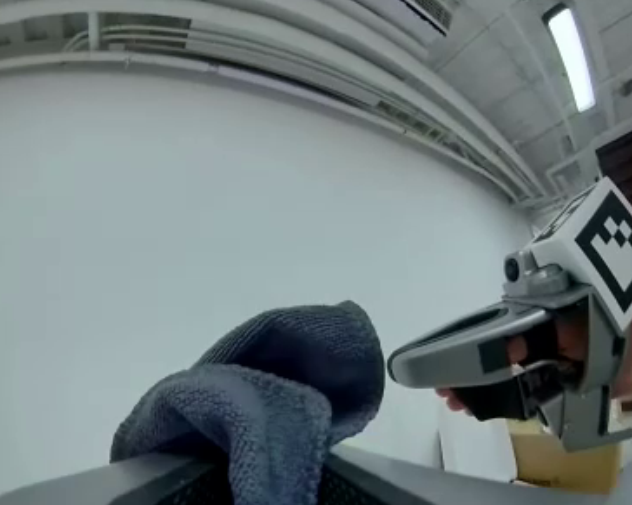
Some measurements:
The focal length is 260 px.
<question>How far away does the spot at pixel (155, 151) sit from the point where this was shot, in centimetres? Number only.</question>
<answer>89.6</answer>
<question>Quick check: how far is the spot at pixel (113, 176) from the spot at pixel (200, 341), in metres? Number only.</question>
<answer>0.663</answer>
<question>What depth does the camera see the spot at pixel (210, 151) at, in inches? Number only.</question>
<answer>40.7</answer>
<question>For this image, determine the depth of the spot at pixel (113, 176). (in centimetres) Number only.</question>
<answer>76.8</answer>
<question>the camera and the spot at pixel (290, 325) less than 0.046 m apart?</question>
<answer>nope</answer>
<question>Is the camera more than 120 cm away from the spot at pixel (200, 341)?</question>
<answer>nope</answer>
